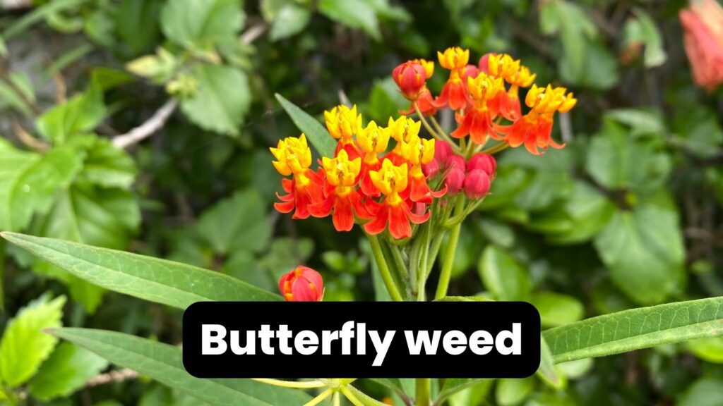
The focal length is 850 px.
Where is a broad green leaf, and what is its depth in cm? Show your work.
Pixel: (140, 273)
Opposite edges: (3, 237), (279, 299)
Apparent size = √((279 − 3)² + (299 − 237)²) = 283 px
Actual size ≈ 5.3 cm
Distance from the camera = focal length × actual size / apparent size = 850 × 5.3 / 283 = 15.9 cm
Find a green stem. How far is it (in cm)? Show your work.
Pixel: (450, 254)
Opposite edges: (440, 298), (462, 195)
Apparent size = √((462 − 440)² + (298 − 195)²) = 105 px
Actual size ≈ 2.2 cm
Distance from the camera = focal length × actual size / apparent size = 850 × 2.2 / 105 = 17.8 cm
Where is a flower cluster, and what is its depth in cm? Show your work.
Pixel: (487, 99)
Opposite edges: (393, 71), (568, 111)
Apparent size = √((568 − 393)² + (111 − 71)²) = 180 px
Actual size ≈ 3.7 cm
Distance from the camera = focal length × actual size / apparent size = 850 × 3.7 / 180 = 17.5 cm
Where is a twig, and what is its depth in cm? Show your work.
Pixel: (147, 126)
Opposite edges: (117, 146), (177, 104)
Apparent size = √((177 − 117)² + (146 − 104)²) = 73 px
Actual size ≈ 2.7 cm
Distance from the camera = focal length × actual size / apparent size = 850 × 2.7 / 73 = 31.4 cm
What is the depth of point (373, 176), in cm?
15.5
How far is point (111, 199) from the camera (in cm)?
28.8
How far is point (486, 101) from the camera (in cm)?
17.1
